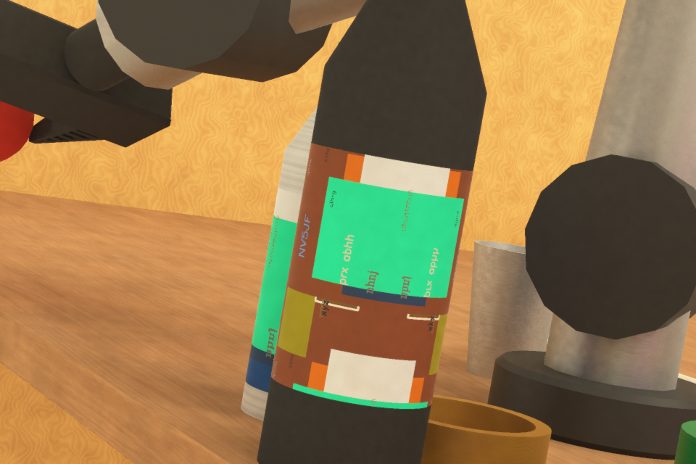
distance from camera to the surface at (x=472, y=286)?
121.4 cm.
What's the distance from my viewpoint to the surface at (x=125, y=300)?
127.4 cm.
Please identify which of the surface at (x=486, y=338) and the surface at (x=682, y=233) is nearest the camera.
The surface at (x=682, y=233).
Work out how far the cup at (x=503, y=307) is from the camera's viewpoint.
119.1 cm.
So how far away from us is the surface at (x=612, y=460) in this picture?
98.0 cm.
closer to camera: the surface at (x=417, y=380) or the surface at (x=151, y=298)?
The surface at (x=417, y=380).
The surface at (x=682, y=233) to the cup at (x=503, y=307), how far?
22.2 cm.
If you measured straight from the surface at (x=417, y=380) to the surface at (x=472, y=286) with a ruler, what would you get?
41.9 cm.
